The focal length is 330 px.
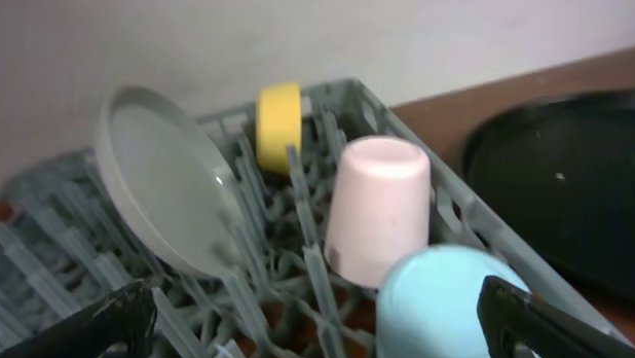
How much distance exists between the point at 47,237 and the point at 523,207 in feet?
1.793

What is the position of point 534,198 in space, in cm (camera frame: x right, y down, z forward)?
(22.3, 1.9, 33.8)

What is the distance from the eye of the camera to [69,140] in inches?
23.21

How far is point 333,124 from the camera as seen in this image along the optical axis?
468 mm

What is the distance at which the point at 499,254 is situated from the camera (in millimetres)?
182

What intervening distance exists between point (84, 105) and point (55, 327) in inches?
24.44

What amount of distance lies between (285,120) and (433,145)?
22.0 centimetres

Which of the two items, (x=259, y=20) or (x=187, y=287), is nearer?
(x=187, y=287)

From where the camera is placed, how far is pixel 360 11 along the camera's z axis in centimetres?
53.5

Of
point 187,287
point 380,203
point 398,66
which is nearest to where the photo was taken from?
point 380,203

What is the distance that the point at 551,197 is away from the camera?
334 mm

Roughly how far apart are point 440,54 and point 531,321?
59.3 cm

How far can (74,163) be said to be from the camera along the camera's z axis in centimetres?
48.6

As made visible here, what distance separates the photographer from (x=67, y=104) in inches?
21.96

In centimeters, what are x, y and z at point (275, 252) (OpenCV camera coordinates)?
(-4.2, 7.5, 34.0)

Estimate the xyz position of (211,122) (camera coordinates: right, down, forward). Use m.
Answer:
(-0.154, -0.081, 0.484)

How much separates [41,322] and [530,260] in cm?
40.7

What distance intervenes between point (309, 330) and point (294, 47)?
44.4cm

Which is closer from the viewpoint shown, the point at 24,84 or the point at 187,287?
the point at 187,287

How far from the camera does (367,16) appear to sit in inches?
21.24

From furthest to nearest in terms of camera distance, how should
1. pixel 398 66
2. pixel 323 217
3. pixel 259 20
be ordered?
pixel 398 66, pixel 259 20, pixel 323 217

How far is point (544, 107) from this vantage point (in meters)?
0.464

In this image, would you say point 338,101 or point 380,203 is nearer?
point 380,203
